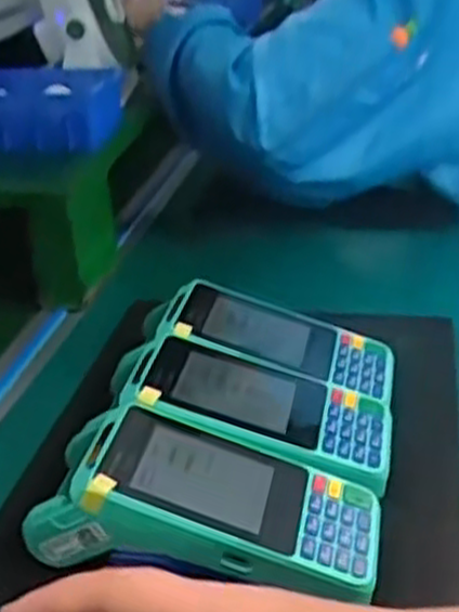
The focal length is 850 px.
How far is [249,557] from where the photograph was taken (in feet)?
1.292

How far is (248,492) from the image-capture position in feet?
1.374

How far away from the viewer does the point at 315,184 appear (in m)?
0.823

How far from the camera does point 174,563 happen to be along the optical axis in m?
0.410

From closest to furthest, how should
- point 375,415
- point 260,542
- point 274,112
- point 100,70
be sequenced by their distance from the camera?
point 260,542
point 375,415
point 274,112
point 100,70

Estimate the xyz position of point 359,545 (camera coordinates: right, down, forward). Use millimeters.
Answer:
(64, 117, 414)

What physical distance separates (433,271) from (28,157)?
0.428 meters

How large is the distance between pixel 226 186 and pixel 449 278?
9.96 inches

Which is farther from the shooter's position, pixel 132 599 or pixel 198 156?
pixel 198 156

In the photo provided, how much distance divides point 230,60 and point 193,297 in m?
0.278

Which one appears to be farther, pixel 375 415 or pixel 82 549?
pixel 375 415

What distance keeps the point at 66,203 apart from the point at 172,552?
0.348 meters

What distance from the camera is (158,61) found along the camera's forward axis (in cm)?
91.3

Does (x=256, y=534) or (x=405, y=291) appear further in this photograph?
(x=405, y=291)

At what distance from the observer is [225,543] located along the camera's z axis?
0.393m

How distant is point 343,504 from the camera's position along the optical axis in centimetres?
43.5

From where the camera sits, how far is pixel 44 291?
70.6cm

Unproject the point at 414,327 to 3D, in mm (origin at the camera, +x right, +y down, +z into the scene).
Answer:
(143, 17, 675)

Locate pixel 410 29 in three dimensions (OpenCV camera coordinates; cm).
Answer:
(15.3, -23.4, 75.4)

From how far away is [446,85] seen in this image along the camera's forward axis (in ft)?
2.633

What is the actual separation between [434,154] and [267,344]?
377 mm

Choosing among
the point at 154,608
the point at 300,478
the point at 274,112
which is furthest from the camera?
the point at 274,112

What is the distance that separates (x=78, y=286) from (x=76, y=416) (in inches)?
7.04
